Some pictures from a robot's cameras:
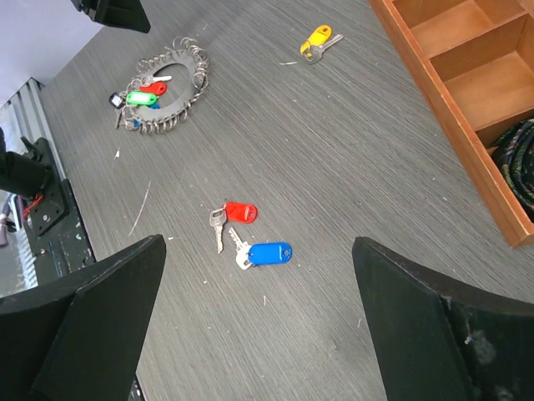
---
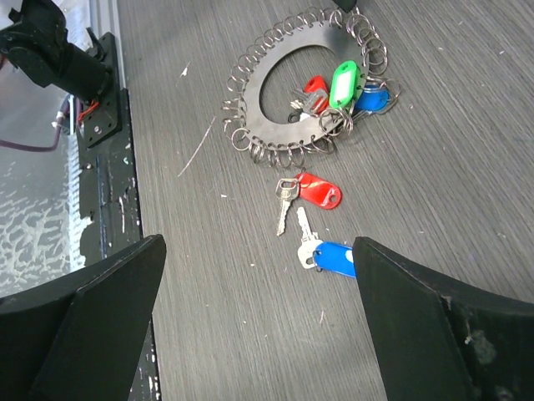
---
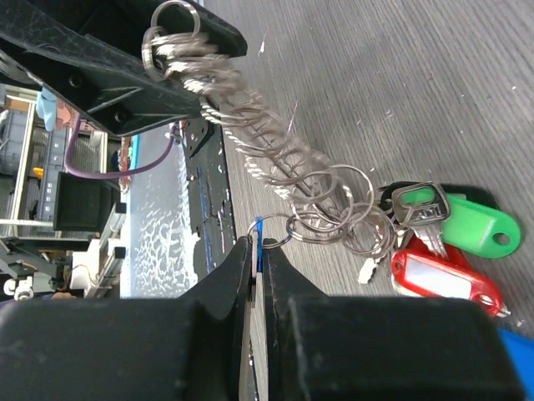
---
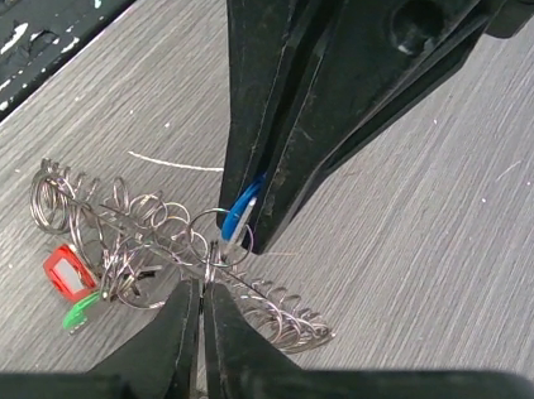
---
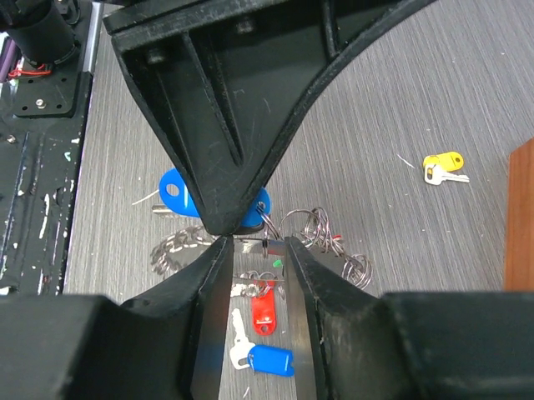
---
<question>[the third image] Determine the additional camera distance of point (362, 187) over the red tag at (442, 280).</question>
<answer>2.5 in.</answer>
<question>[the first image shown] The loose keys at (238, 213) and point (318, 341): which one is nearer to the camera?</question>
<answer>That's point (318, 341).</answer>
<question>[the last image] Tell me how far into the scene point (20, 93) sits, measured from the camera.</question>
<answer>I'd estimate 15.5 in.</answer>
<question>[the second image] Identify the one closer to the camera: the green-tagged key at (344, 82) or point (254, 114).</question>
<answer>The green-tagged key at (344, 82) is closest.</answer>
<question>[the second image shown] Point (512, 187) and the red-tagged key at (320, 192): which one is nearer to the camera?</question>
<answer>Pretty sure it's point (512, 187).</answer>
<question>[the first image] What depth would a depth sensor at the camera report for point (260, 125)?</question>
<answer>It's roughly 16.2 in from the lens.</answer>
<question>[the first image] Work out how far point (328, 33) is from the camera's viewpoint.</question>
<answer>I'd estimate 16.1 in.</answer>
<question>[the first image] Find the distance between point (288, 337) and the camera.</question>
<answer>Approximately 12.4 in.</answer>
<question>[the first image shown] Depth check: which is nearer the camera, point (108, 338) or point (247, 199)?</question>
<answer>Point (108, 338) is closer.</answer>
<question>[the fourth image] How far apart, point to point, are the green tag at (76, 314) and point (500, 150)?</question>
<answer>I get 14.2 in.</answer>
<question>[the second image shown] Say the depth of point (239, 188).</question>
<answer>Estimated at 12.9 in.</answer>
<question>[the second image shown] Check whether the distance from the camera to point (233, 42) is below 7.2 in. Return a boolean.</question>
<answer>False</answer>
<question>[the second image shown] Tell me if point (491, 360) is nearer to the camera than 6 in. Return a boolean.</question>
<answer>True</answer>
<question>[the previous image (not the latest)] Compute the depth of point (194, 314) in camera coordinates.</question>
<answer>4.7 in, roughly.</answer>
